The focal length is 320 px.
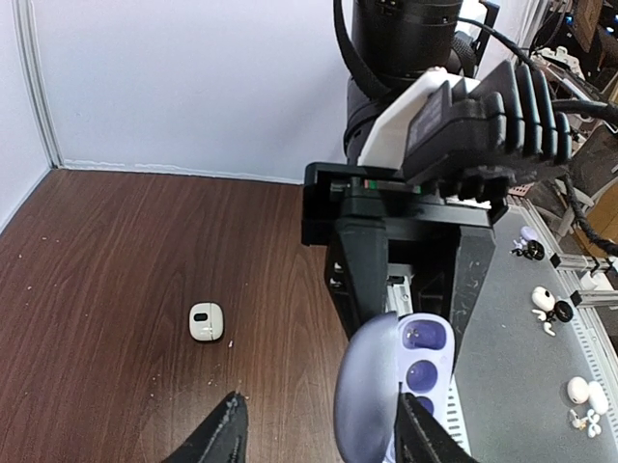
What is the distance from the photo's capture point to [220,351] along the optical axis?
1.292 feet

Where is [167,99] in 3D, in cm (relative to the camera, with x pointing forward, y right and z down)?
(57.5, -30.6, -29.0)

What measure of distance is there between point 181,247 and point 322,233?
0.41 metres

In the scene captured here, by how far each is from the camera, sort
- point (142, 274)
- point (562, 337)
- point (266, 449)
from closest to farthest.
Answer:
point (266, 449), point (142, 274), point (562, 337)

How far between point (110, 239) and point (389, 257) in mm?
505

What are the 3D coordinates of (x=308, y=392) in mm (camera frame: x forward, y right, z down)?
(377, -11, 188)

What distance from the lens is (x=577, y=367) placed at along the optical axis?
441 mm

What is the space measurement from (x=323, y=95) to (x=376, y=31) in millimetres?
491

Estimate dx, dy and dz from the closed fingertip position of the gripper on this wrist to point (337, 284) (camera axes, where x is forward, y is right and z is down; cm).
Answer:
(7.5, 0.9, -3.1)

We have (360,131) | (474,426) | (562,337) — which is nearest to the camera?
(360,131)

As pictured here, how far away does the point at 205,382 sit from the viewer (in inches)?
14.18

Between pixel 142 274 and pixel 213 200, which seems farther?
pixel 213 200

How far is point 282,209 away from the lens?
609mm

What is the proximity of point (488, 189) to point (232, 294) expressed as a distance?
41.4 centimetres

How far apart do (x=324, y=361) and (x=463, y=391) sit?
0.675ft

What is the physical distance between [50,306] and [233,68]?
52.0 cm

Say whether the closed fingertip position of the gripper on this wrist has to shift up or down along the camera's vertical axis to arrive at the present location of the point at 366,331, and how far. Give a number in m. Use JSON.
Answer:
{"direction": "up", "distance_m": 0.023}

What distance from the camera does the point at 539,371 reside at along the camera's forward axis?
16.99 inches

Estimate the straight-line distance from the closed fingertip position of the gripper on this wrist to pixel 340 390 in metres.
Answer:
0.01

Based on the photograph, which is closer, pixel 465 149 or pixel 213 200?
pixel 465 149

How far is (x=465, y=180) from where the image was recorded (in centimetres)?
10.0

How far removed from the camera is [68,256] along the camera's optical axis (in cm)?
44.1

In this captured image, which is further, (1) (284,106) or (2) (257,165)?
(2) (257,165)

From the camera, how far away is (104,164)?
2.118 ft

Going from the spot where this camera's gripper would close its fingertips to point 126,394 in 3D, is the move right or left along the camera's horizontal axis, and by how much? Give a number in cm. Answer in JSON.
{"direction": "left", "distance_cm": 23.6}

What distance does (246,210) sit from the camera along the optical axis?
58.9cm

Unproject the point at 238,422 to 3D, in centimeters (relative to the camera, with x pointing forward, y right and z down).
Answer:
(8.5, -2.3, 5.4)
